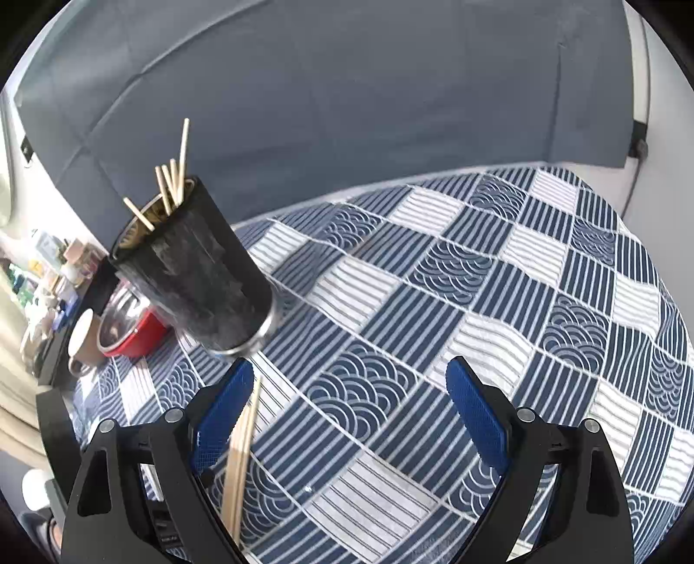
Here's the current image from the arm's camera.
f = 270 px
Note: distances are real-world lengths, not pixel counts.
point [152, 202]–point [307, 152] distance - 8.4 in.
point [378, 221]–point [287, 514] distance - 13.2 in.
point [234, 453]–point [345, 178] distance - 14.6 in.
point [234, 453] depth estimate - 7.6 in.
